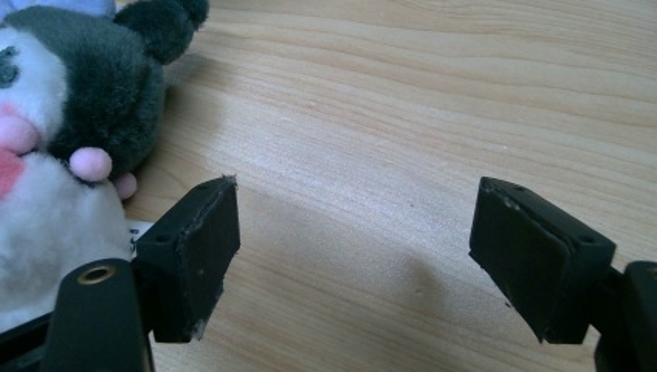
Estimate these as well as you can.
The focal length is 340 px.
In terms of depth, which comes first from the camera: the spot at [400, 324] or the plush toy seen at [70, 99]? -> the plush toy seen at [70, 99]
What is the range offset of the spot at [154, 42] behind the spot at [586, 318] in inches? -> approximately 1.9 in
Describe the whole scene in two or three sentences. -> A robot gripper's two black jaws are open above a light wood-grain surface. At the left, partly cut off by the edge of the photo, is a plush toy with dark and white fur and pink details. The area between the jaws is empty.
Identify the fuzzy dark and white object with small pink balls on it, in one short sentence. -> It is a plush toy.
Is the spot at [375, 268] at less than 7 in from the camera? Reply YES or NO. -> YES
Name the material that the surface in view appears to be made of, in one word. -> Wood
